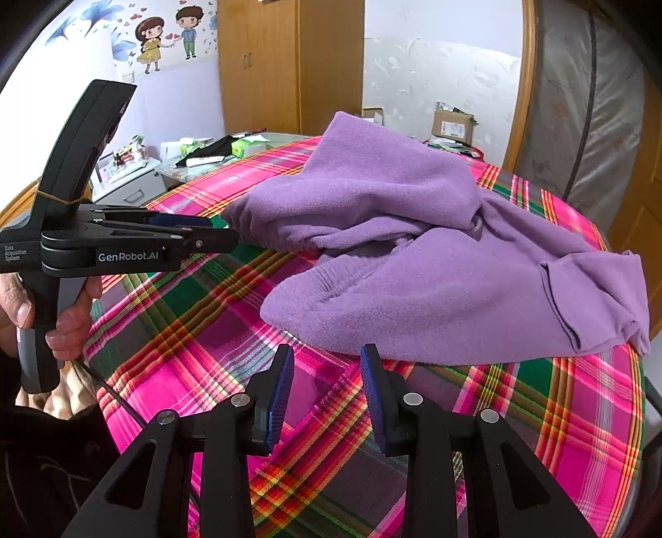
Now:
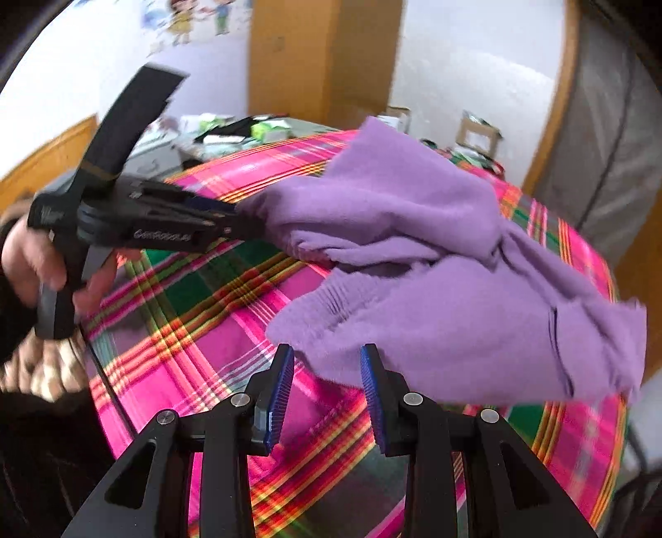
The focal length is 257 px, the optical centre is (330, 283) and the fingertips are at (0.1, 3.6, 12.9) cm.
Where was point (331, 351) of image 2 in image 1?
[325, 320]
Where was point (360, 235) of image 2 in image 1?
[342, 219]
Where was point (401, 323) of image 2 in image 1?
[390, 291]
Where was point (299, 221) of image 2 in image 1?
[282, 216]
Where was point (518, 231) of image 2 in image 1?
[497, 199]
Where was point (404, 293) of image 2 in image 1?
[391, 266]
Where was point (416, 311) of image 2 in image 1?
[405, 280]
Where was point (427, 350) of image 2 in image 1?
[420, 313]
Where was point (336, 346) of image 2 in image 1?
[330, 315]
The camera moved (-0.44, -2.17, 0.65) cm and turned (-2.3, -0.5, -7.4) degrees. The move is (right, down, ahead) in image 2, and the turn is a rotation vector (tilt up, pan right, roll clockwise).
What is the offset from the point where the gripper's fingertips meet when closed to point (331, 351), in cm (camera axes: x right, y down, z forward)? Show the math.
In image 1: (325, 320)
Lens distortion: small
With the camera's turn undone = (325, 320) rotated by (2.3, 0.5, 7.4) degrees = (323, 309)
Disparity in y = 309 − 351 = -42 px
Pixels from centre = 309 − 283 = 26 px
Depth = (focal length × move down − pixels from centre × move ahead) / disparity = (257 × (-2.17) − 26 × 0.65) / (-42) = (-557.69 − 16.9) / (-42) = -574.59 / (-42) = 13.7 cm
Right of the camera = (x − centre x) × depth / focal length = (331 − 330) × 13.7 / 257 = 0.1 cm
Down from the camera = (y − centre y) × depth / focal length = (351 − 283) × 13.7 / 257 = 3.6 cm
From the fingertips = (right, down, depth) − fingertips = (0.1, 3.6, 13.7) − (0.1, 3.6, 12.9) = (0.0, 0.0, 0.8) cm
Between the fingers? maybe
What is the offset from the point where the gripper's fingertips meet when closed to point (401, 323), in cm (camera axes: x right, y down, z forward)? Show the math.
In image 1: (390, 291)
Lens distortion: small
With the camera's turn undone = (390, 291) rotated by (2.3, 0.5, 7.4) degrees = (391, 289)
Disparity in y = 289 − 323 = -34 px
Pixels from centre = 289 − 283 = 6 px
Depth = (focal length × move down − pixels from centre × move ahead) / disparity = (257 × (-2.17) − 6 × 0.65) / (-34) = (-557.69 − 3.9) / (-34) = -561.59 / (-34) = 16.5 cm
Right of the camera = (x − centre x) × depth / focal length = (401 − 330) × 16.5 / 257 = 4.6 cm
Down from the camera = (y − centre y) × depth / focal length = (323 − 283) × 16.5 / 257 = 2.6 cm
From the fingertips = (right, down, depth) − fingertips = (4.6, 2.6, 16.5) − (0.1, 3.6, 12.9) = (4.5, -1.0, 3.6) cm
Between the fingers? no
